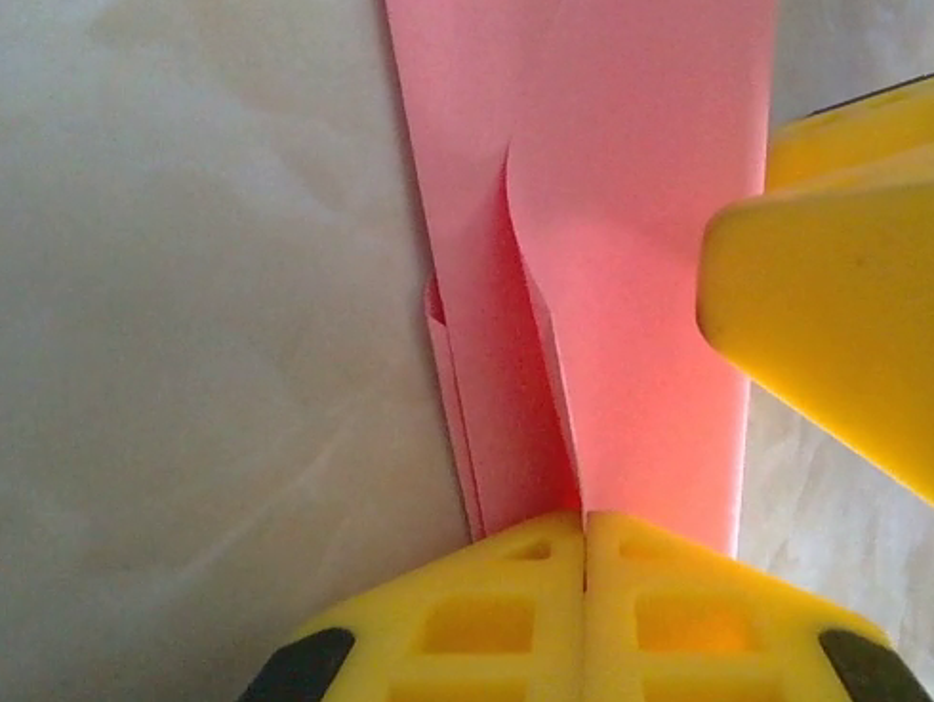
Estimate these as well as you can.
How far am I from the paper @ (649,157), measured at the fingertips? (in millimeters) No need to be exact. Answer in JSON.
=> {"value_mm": 51}
